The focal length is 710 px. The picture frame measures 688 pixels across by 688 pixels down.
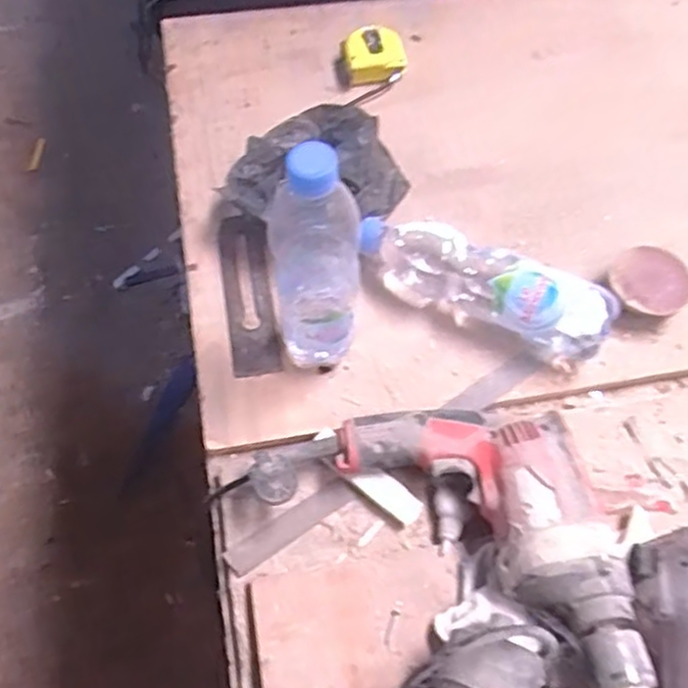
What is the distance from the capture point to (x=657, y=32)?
840mm

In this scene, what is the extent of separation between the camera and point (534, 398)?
2.085ft

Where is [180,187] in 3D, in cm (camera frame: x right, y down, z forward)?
(-17.0, -16.2, 73.5)

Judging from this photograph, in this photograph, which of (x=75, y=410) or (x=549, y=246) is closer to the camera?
(x=549, y=246)

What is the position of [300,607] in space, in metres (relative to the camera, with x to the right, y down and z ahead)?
(-0.034, 0.204, 0.541)

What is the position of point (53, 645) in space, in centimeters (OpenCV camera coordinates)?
(-52.9, 54.9, 125.7)

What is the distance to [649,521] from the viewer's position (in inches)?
22.45

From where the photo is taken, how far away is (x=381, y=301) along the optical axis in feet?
2.234

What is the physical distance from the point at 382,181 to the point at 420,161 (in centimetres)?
9.0

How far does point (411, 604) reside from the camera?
1.774ft

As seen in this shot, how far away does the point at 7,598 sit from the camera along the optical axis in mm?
1289

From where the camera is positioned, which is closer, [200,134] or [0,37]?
[200,134]

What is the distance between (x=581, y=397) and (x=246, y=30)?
0.572 meters

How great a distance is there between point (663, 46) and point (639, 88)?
77mm

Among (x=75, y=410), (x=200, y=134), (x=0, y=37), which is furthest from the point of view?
(x=0, y=37)

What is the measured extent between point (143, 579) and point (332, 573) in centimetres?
87.1

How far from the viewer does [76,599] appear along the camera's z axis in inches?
50.81

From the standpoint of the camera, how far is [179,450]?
1.409m

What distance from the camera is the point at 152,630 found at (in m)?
1.266

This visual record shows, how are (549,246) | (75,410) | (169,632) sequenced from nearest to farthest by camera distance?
(549,246) → (169,632) → (75,410)

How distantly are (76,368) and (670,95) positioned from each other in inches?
48.09

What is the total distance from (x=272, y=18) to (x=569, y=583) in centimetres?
70.8
